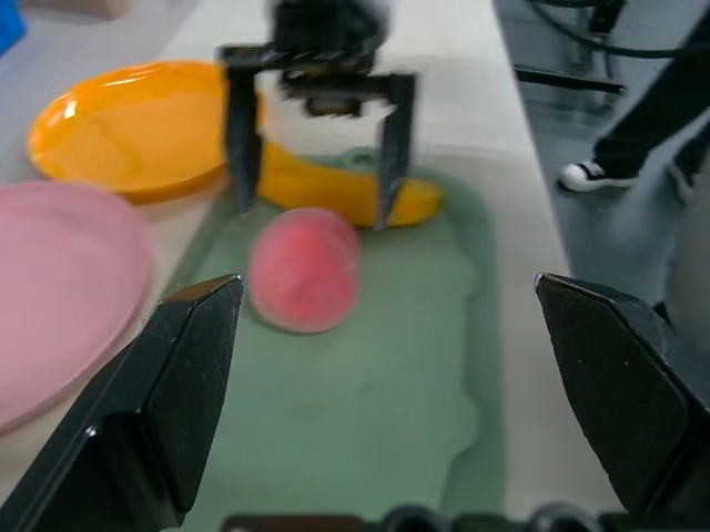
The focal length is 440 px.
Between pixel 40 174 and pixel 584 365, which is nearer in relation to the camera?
pixel 584 365

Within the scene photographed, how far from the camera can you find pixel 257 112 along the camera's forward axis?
24.3 centimetres

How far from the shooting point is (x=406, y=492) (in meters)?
0.20

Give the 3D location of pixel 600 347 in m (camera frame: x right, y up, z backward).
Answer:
(0.044, -0.015, -0.078)

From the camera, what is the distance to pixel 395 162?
0.23 m

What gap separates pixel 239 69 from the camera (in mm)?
225

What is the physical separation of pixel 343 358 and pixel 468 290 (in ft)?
0.29

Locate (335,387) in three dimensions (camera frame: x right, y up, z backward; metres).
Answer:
(-0.010, -0.064, -0.232)

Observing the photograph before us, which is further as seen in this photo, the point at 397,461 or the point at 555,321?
the point at 397,461

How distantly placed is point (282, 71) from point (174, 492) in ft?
0.70

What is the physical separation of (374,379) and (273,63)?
0.567 feet

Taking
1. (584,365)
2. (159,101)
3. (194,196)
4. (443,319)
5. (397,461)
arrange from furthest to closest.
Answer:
(159,101) → (194,196) → (443,319) → (397,461) → (584,365)

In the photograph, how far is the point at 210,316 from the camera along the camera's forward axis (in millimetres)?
82

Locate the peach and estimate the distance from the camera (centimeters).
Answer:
[302,273], 22.6 centimeters

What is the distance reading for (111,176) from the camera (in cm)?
34.2

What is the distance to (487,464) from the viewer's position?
20.6cm

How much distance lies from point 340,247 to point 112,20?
1.771ft

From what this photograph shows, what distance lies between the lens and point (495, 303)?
10.44 inches
